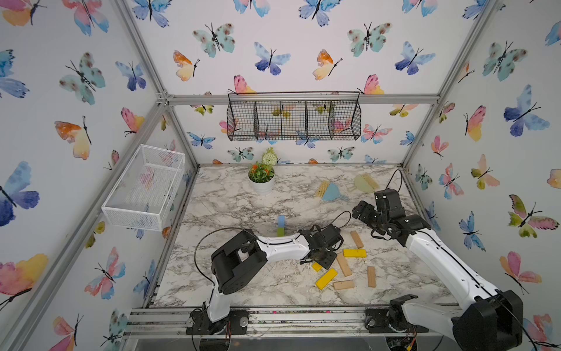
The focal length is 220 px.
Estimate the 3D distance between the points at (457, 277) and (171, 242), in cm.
103.1
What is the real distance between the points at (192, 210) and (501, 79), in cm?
127.4
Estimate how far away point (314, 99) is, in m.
0.940
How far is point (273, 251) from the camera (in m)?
0.520
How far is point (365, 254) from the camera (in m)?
0.904
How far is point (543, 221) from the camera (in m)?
0.575
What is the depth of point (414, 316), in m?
0.626
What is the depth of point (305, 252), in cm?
61.4
